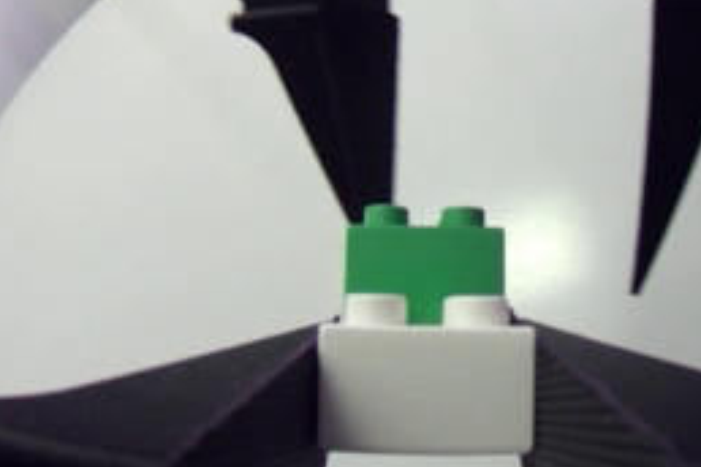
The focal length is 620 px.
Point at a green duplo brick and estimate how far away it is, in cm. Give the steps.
Location: (422, 262)
Edges: (346, 264), (501, 264)
Apparent size = 501 - 346 = 155 px
Physical size ≈ 3.1 cm
Depth = focal length * physical size / apparent size = 620 * 3.1 / 155 = 12.4 cm
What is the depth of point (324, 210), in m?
0.404
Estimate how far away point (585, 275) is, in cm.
31.1
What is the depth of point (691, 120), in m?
0.126
